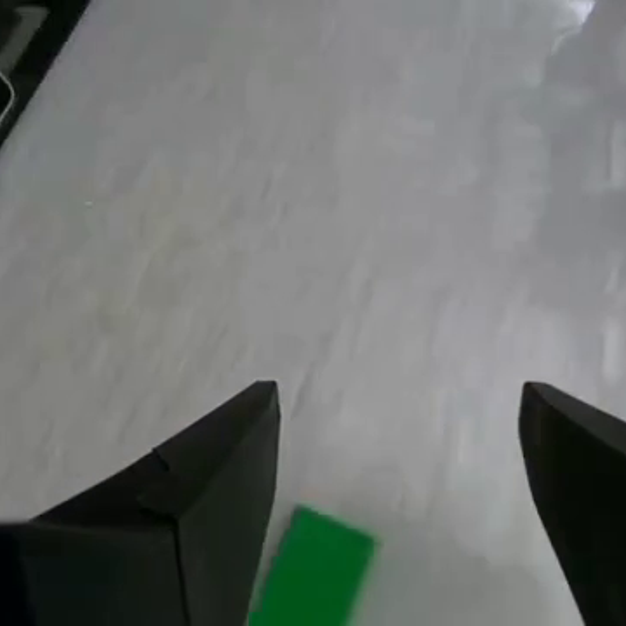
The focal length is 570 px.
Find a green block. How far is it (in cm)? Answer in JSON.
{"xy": [317, 574], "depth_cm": 19.3}
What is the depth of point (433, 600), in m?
0.19
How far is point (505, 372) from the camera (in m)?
0.22
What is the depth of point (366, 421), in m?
0.22
